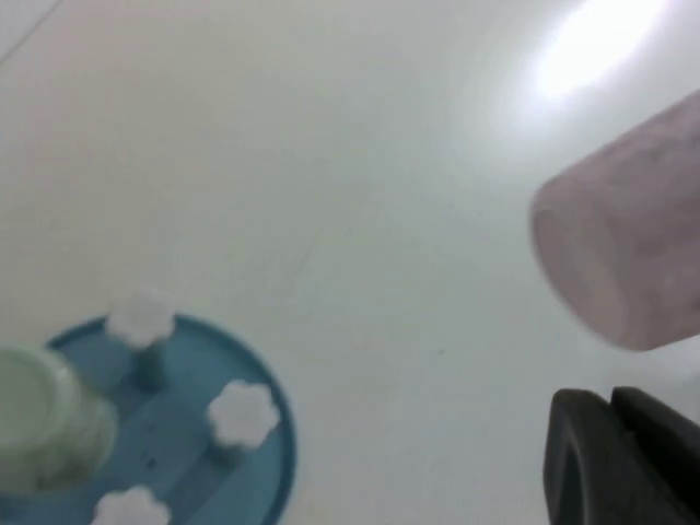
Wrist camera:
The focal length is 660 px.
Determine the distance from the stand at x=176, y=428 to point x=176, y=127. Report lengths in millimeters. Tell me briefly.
My estimate is 252 mm.
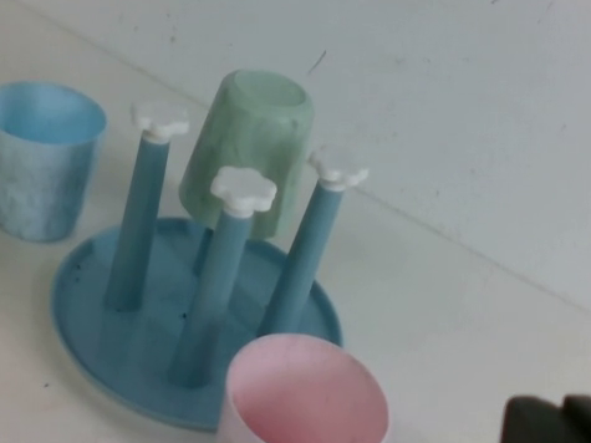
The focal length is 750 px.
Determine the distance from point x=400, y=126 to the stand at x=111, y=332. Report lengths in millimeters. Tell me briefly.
My estimate is 305 mm.
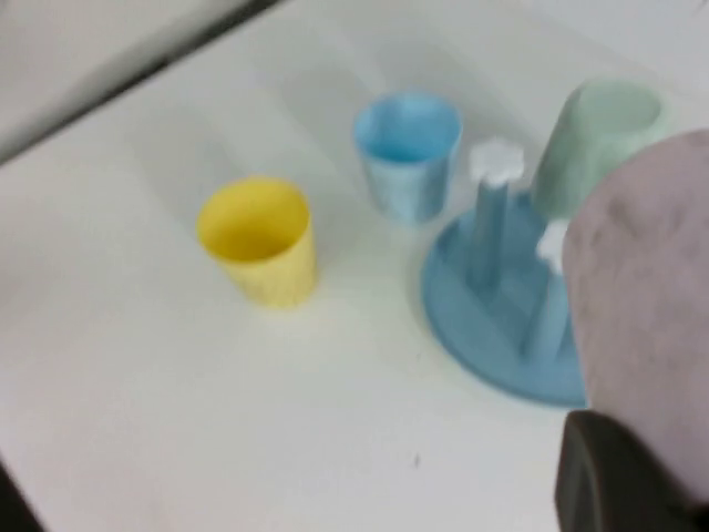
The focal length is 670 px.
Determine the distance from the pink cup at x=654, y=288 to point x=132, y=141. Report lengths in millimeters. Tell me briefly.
My estimate is 596 mm.
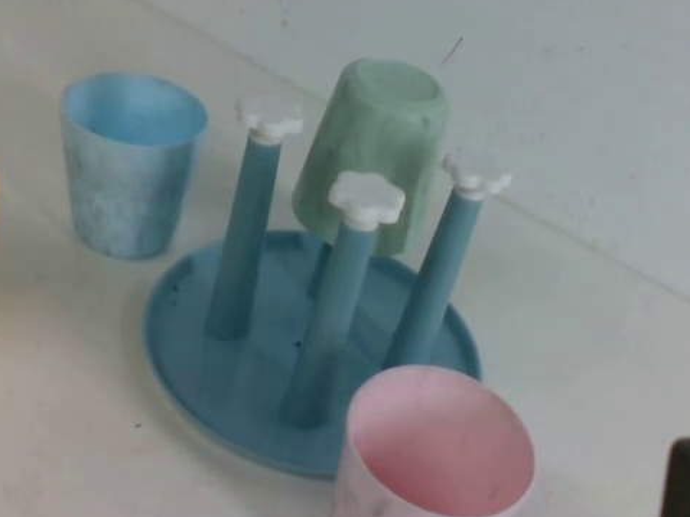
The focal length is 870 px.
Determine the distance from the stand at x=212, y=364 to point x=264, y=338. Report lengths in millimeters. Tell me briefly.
My estimate is 37 mm.
